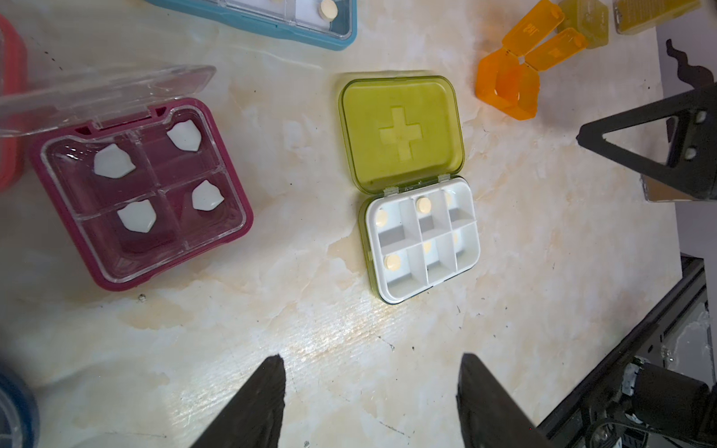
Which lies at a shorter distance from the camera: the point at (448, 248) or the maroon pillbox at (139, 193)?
the maroon pillbox at (139, 193)

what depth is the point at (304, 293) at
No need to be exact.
19 centimetres

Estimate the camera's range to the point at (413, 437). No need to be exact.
23 centimetres

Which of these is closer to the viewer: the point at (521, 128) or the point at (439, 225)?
the point at (439, 225)

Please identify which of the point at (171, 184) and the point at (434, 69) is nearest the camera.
the point at (171, 184)

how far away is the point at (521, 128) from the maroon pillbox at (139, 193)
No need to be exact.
30 centimetres

